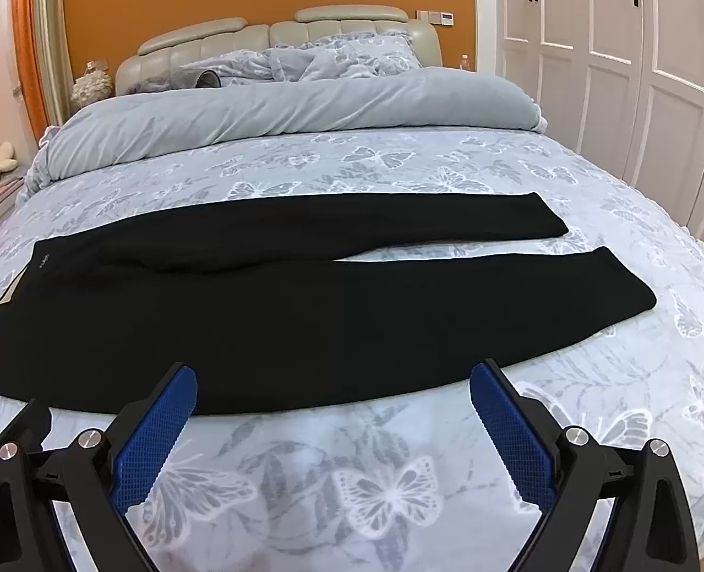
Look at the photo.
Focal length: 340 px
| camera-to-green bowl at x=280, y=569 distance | Can't see any green bowl. |
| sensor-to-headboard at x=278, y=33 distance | 1424 mm. |
